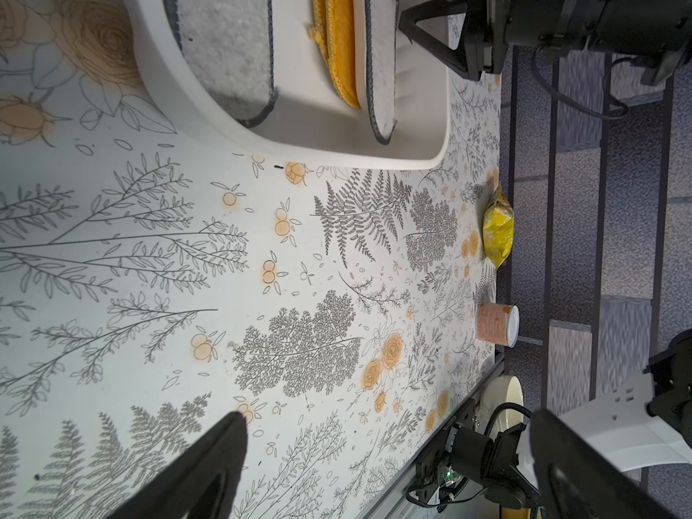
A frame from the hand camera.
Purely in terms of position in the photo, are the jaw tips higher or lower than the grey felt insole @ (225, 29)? Lower.
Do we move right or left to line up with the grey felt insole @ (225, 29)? Left.
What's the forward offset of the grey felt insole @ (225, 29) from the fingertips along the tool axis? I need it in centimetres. 15.5 centimeters.
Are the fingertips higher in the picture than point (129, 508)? Yes.
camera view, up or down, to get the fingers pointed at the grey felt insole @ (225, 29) Up.
